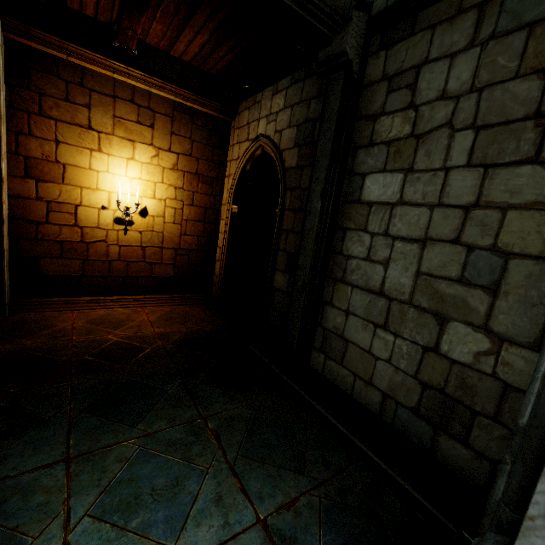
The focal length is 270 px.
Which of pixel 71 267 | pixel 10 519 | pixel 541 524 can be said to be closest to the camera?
pixel 541 524

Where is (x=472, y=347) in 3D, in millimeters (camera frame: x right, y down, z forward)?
(1865, 704, 2545)

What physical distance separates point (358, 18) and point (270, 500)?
17.2 feet

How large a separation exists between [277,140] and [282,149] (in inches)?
11.2

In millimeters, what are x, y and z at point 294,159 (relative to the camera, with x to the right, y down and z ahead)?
(370, -1925, 4648)

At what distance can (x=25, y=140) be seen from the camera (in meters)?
4.67

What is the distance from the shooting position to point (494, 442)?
2.39 metres

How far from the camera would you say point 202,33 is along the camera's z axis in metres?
4.57

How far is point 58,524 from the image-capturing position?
6.34ft

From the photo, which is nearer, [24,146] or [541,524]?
[541,524]

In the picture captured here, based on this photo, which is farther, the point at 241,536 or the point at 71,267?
the point at 71,267

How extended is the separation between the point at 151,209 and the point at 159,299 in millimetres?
2069

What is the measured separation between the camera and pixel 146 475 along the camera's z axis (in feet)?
7.80

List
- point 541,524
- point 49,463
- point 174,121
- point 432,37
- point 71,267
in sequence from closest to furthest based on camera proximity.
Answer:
point 541,524 → point 49,463 → point 432,37 → point 71,267 → point 174,121

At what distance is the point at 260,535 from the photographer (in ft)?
6.75

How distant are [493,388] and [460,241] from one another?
135 centimetres

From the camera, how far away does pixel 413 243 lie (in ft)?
9.88

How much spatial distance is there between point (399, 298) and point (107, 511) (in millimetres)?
3279

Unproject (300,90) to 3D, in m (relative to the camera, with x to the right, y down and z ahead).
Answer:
(0.46, -3.03, 4.55)

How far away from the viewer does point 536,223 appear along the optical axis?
2.20 m

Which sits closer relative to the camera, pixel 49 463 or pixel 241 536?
pixel 241 536

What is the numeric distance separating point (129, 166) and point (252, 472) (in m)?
5.79

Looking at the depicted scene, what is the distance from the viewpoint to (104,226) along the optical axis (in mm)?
5602
